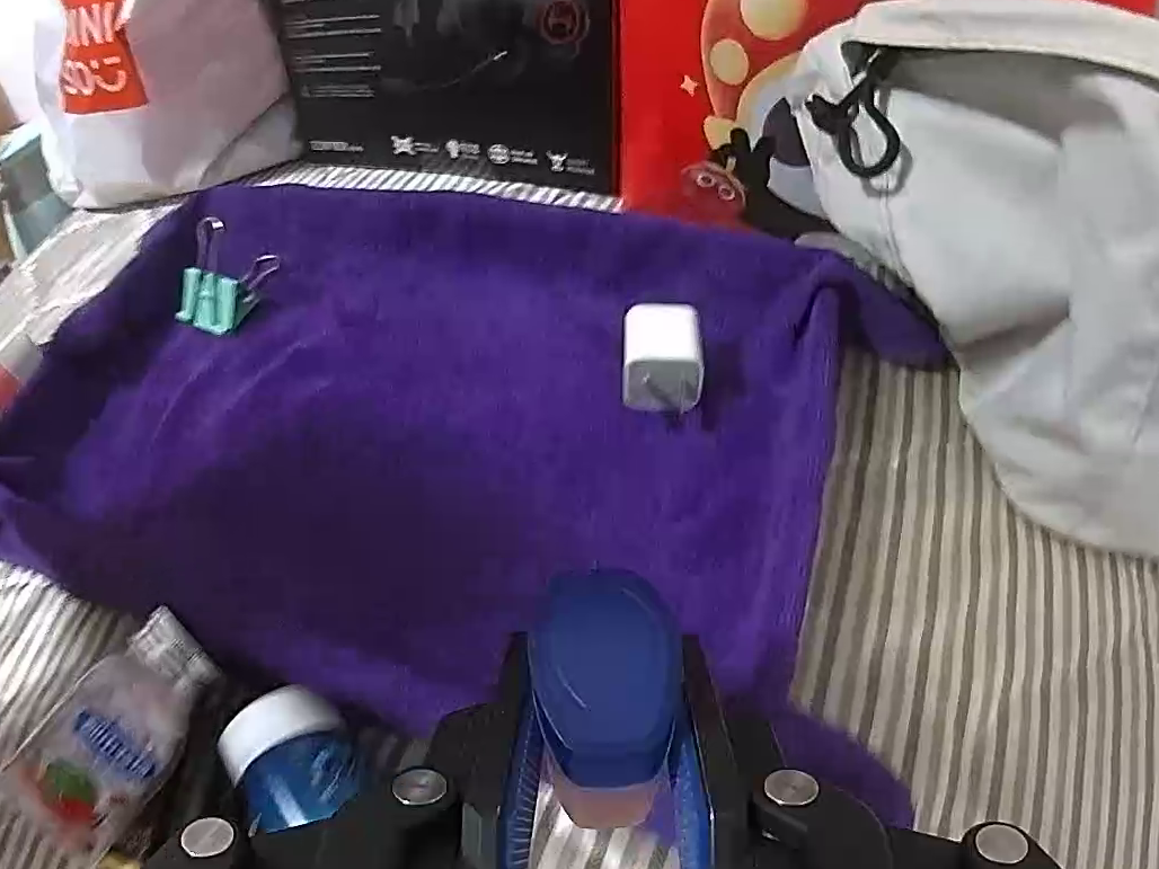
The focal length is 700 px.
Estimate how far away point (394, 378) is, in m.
0.265
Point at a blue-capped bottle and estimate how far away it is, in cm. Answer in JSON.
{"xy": [605, 692], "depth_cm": 9.4}
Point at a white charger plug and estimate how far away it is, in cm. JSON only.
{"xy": [662, 360], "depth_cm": 23.4}
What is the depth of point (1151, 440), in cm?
16.3
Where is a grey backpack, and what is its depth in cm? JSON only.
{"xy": [1144, 275], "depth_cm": 13.9}
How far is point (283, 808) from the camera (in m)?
0.145
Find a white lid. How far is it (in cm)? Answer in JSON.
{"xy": [274, 721], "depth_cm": 15.6}
